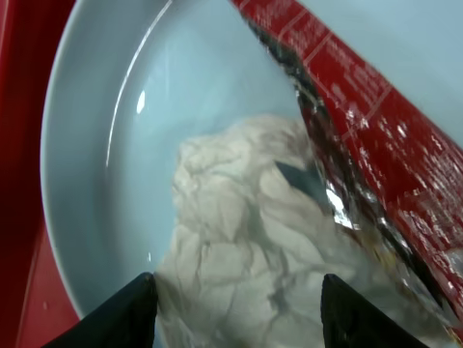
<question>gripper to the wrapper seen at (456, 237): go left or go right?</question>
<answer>Right</answer>
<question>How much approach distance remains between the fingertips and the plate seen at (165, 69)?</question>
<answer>24 mm</answer>
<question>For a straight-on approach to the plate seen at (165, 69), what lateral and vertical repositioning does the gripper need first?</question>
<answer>Left 21 mm, up 61 mm</answer>
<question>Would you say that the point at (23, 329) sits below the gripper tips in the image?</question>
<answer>Yes</answer>
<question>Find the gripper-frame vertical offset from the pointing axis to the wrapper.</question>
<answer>Up 18 mm</answer>
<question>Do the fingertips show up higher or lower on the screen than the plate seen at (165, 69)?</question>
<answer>Lower</answer>
